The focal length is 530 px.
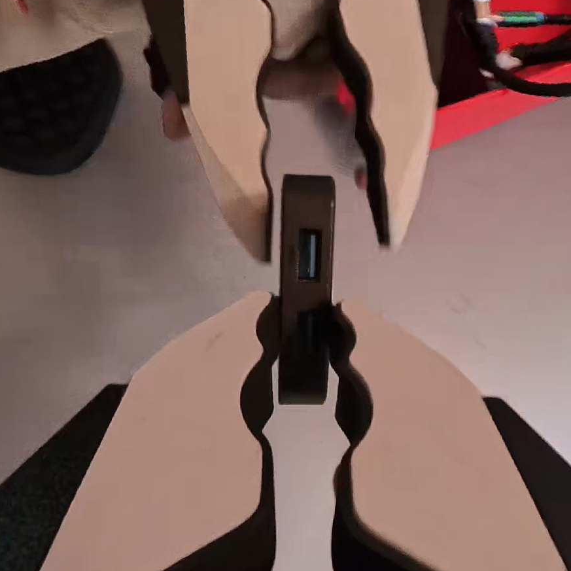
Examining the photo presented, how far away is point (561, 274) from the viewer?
0.443m

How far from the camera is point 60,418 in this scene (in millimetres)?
371

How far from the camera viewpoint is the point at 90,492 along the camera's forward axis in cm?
7.3

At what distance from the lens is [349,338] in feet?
0.364

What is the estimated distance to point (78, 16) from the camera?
0.969ft

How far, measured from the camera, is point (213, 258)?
16.22 inches

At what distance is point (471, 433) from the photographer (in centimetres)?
8.3
